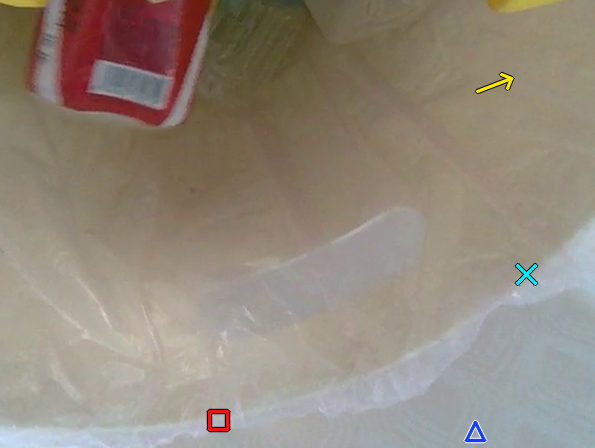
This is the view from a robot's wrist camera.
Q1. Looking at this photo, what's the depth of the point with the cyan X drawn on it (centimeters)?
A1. 14.0 cm from the camera.

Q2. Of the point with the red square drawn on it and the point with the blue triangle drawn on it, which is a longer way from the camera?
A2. The point with the blue triangle drawn on it is farther.

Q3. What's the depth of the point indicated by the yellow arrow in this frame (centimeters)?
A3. Around 15.7 cm.

